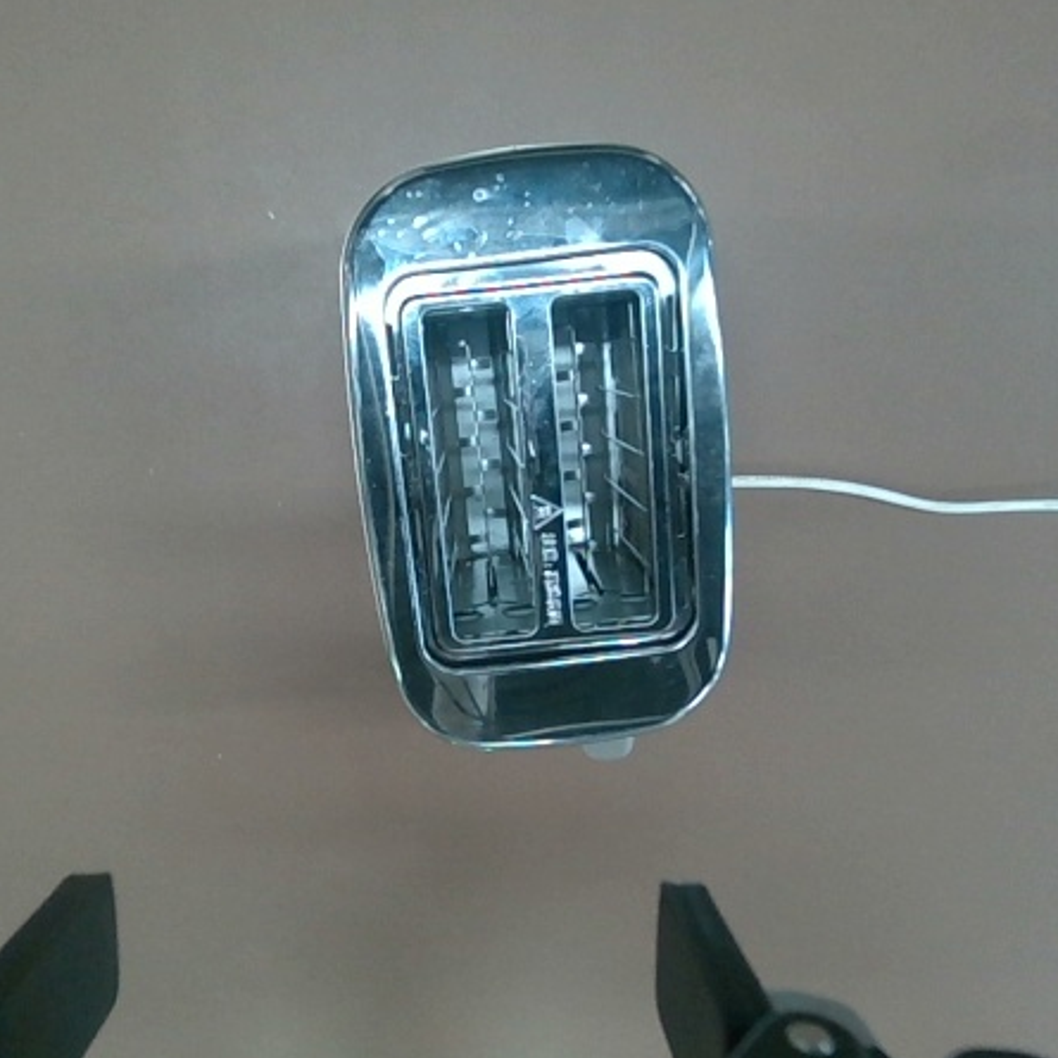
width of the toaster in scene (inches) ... 6.1
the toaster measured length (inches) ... 9.8
